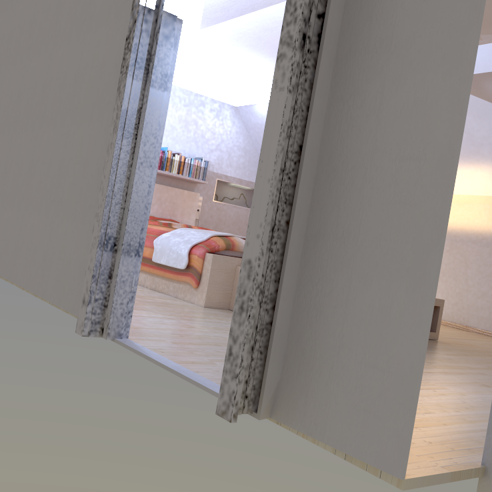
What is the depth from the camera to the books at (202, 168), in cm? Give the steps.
Edges: (202, 157), (198, 179)
Physical size parallel to the image plane ≈ 27.1 cm
Size in pixels = √((202 - 198)² + (179 - 157)²) = 22 px
Focal length ≈ 590 px
Depth = focal length × physical size / size in pixels = 590 × 27.1 / 22 = 726.8 cm
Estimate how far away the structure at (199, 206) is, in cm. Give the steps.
Edges: (200, 196), (196, 220)
Physical size parallel to the image plane ≈ 31.1 cm
Size in pixels = √((200 - 196)² + (220 - 196)²) = 24 px
Depth = focal length × physical size / size in pixels = 590 × 31.1 / 24 = 764.5 cm
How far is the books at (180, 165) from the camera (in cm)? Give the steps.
Edges: (180, 153), (177, 174)
Physical size parallel to the image plane ≈ 25.6 cm
Size in pixels = √((180 - 177)² + (174 - 153)²) = 21 px
Depth = focal length × physical size / size in pixels = 590 × 25.6 / 21 = 719.2 cm
